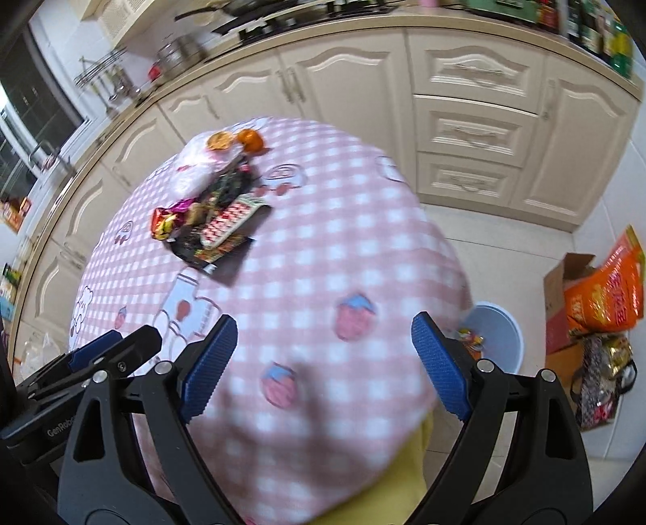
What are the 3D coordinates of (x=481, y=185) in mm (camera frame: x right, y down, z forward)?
(594, -239, 791)

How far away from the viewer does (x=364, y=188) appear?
0.21 metres

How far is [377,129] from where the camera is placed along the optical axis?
2.546 ft

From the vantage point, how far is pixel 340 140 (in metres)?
0.26

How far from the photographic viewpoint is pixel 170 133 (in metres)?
1.07

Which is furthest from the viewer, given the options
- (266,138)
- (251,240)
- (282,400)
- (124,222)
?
(124,222)

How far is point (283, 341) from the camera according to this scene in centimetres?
15.7

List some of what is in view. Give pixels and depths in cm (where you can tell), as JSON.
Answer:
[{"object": "red-and-white box", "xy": [232, 220], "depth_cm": 20.8}, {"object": "pale blue bin", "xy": [498, 335], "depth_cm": 54.5}, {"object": "orange bag", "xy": [606, 291]}]

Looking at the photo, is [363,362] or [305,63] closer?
[363,362]

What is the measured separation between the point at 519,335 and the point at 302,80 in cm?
97.6

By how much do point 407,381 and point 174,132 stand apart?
148.3 centimetres

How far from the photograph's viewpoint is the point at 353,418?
119mm

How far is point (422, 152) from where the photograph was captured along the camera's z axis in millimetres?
790

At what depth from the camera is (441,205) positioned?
0.98 m

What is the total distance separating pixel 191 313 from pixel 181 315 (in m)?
0.01

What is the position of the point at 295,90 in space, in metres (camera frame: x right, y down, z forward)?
(-0.100, -0.544, 0.733)

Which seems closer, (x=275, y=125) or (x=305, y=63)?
(x=275, y=125)

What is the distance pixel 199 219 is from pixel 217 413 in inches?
7.14
